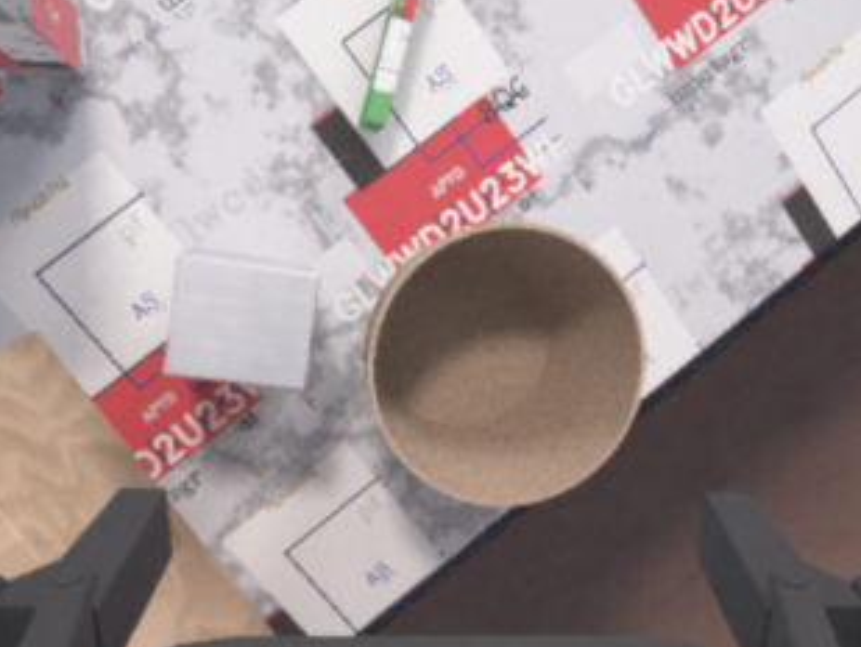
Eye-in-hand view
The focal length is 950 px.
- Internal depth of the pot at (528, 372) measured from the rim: 0.09 m
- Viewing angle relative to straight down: 12°
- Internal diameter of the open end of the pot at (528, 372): 0.11 m
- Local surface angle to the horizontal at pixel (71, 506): 90°
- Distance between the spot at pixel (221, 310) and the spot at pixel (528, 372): 0.17 m
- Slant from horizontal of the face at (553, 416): 81°
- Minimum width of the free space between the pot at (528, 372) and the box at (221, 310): 0.02 m
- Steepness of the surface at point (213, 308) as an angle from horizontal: 0°
